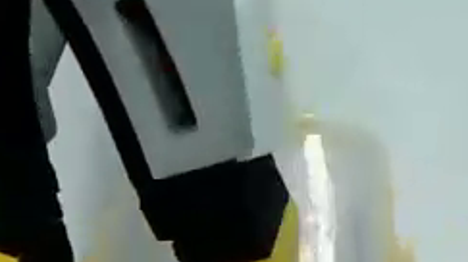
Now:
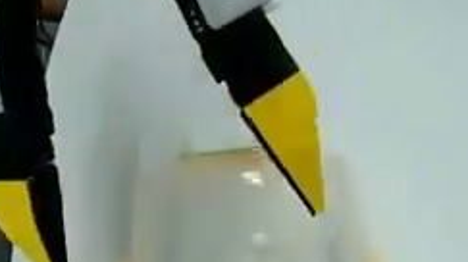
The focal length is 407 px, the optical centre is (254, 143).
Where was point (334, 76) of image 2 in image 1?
[395, 41]
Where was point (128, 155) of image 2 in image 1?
hidden
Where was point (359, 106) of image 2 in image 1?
[418, 79]
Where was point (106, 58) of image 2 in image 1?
hidden
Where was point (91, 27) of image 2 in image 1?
out of view
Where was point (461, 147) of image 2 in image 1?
out of view
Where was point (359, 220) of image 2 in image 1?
[396, 211]
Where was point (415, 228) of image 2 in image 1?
[458, 231]
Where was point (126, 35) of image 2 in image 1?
out of view
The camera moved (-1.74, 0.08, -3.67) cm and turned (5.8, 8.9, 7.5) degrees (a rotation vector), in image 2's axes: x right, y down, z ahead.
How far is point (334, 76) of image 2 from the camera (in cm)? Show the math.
Same point in image 1: (395, 41)
Lens distortion: too large to triangulate
Depth by eye ≈ 33.4 cm
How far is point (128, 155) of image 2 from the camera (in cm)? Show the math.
Same point in image 1: hidden, so can't triangulate
Depth by eye ≈ 29.9 cm
